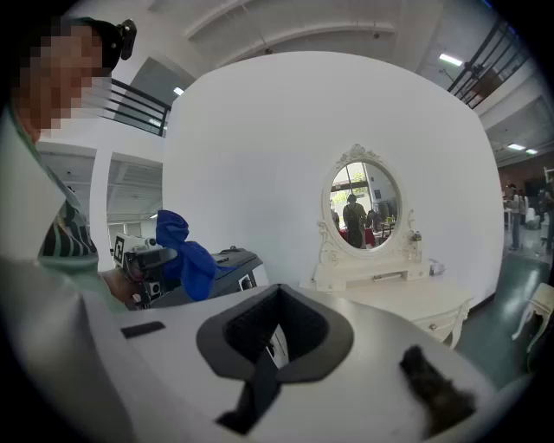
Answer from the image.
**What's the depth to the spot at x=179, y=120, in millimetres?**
It's roughly 1330 mm from the lens.

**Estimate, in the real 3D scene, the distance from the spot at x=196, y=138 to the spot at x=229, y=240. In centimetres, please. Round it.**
approx 121 cm

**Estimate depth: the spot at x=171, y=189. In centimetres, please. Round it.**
The depth is 137 cm.

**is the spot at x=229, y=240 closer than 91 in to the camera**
Yes

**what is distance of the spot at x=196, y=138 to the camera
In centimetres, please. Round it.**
Around 117 cm.

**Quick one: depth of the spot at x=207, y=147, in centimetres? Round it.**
Roughly 111 cm.

